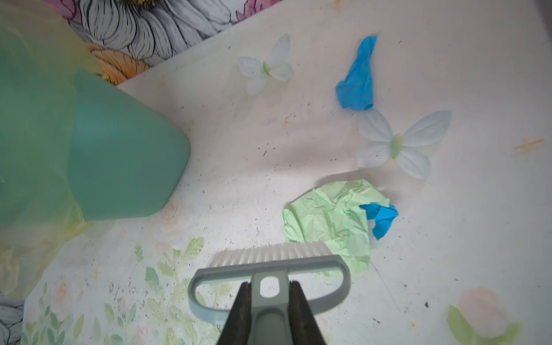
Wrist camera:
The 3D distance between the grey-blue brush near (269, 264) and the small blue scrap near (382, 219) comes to 20 cm.
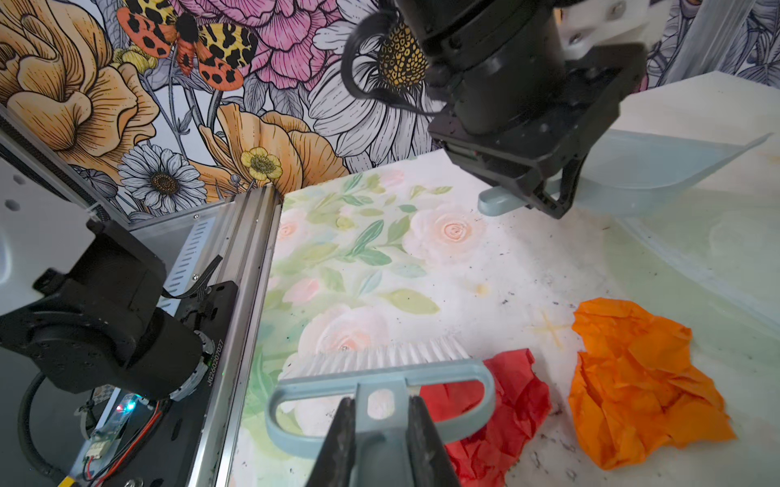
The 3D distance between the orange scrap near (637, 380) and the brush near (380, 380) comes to 18 cm.
